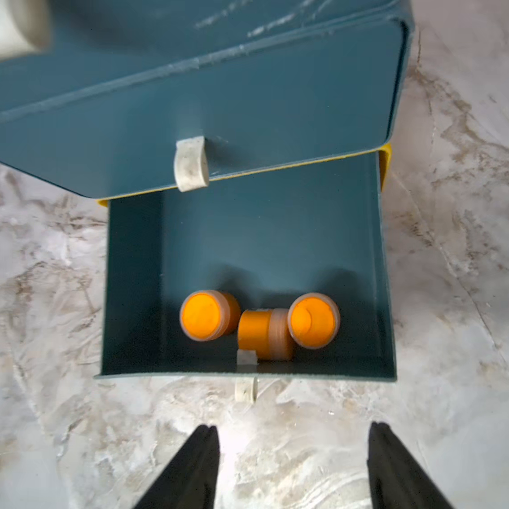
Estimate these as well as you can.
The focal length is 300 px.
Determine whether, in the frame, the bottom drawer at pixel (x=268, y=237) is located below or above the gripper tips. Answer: Above
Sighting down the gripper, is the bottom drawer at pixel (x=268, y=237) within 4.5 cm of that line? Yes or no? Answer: Yes
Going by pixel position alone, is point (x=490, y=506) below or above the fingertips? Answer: Below
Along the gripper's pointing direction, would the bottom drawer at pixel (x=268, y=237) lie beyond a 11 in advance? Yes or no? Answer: No
